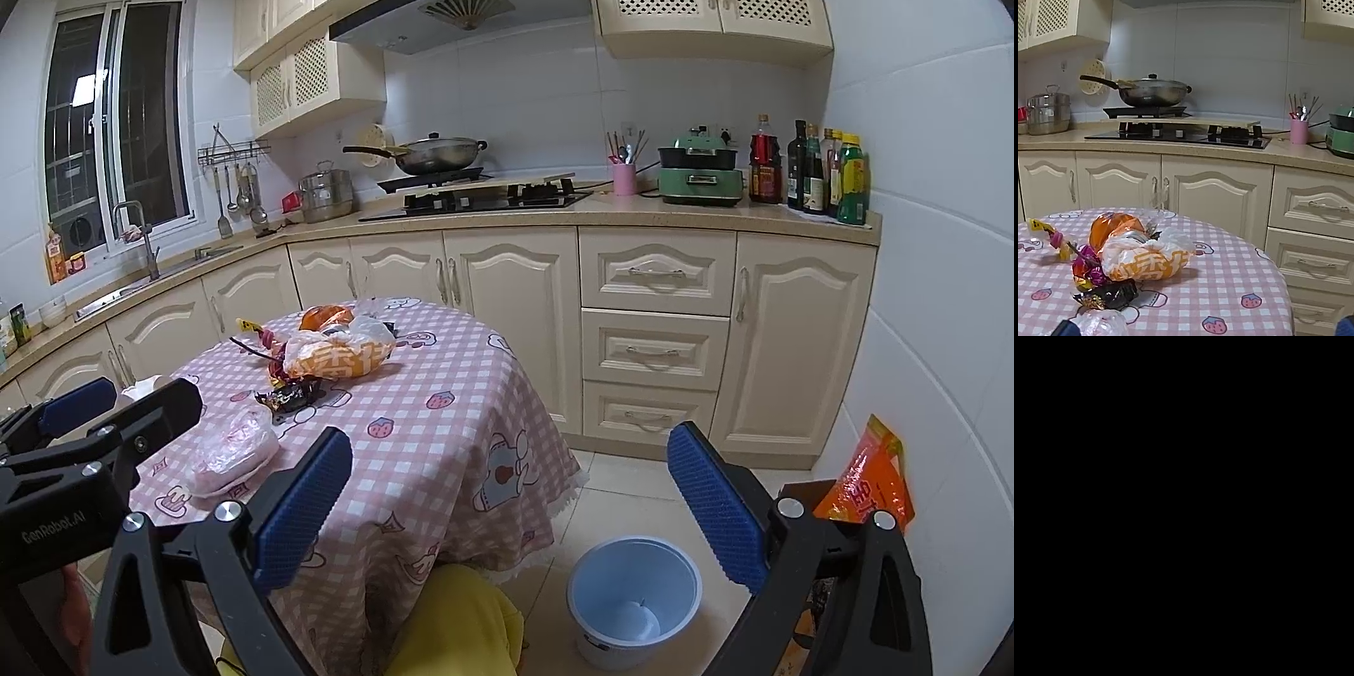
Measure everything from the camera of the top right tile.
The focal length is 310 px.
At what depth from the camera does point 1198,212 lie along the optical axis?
3.665 ft

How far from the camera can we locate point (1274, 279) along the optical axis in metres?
0.400

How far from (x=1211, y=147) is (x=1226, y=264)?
652 mm

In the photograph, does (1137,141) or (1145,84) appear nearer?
(1137,141)

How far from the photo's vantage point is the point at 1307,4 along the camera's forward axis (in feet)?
3.500

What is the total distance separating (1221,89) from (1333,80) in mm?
563

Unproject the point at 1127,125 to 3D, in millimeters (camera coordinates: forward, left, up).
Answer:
(1447, 276, 206)

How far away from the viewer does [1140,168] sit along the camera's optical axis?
1.163 meters

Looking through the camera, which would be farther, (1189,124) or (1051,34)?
(1051,34)

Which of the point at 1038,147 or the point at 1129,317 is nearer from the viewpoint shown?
the point at 1129,317

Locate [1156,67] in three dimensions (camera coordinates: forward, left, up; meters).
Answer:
(1.653, 0.163, 0.562)

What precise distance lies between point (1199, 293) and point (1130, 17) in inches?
67.15

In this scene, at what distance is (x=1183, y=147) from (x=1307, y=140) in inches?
24.17

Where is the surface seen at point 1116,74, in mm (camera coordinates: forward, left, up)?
(1743, 405, 562)

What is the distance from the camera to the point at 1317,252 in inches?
38.88

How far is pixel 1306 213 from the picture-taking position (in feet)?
3.216

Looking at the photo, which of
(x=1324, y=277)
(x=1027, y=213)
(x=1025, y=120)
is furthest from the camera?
(x=1025, y=120)

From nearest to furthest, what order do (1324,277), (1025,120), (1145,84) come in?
1. (1324,277)
2. (1145,84)
3. (1025,120)

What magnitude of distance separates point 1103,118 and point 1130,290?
5.239 ft

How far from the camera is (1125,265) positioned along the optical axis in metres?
0.346

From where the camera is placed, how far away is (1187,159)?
1.093m

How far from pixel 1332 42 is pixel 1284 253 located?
1043mm

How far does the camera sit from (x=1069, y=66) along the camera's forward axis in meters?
1.846
